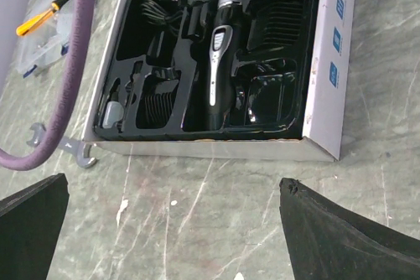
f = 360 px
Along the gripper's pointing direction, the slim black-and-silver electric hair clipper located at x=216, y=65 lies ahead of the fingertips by 17.9cm.
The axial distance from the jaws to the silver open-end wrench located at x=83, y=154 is 23.1cm.
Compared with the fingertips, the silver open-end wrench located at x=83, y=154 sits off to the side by 13.8cm left.
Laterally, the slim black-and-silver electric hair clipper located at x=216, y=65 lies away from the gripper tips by 3.4cm right.
